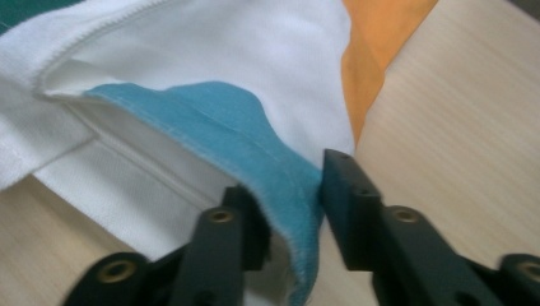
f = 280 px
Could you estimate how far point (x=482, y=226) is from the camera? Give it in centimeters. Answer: 16.7
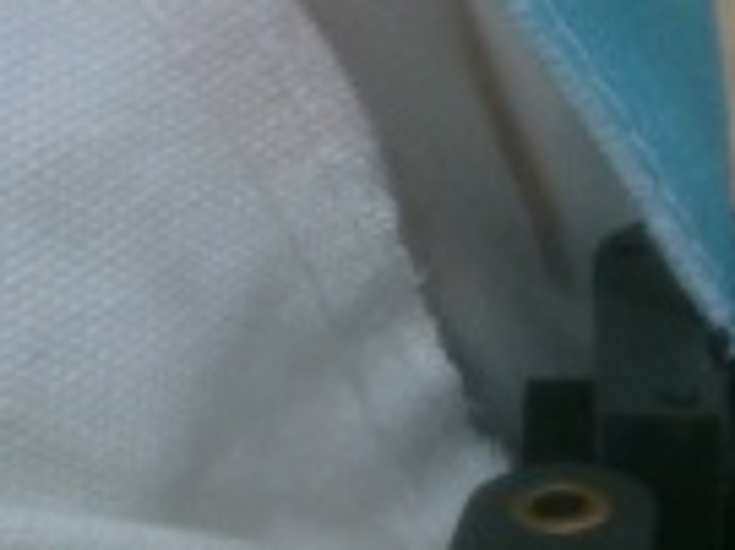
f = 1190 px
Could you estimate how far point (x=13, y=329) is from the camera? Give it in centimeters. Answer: 9.1
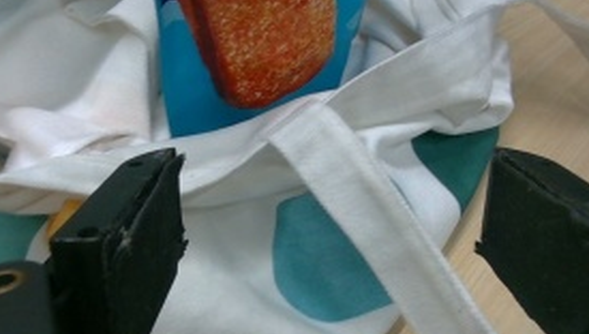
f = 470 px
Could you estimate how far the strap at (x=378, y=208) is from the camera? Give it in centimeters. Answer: 15.6
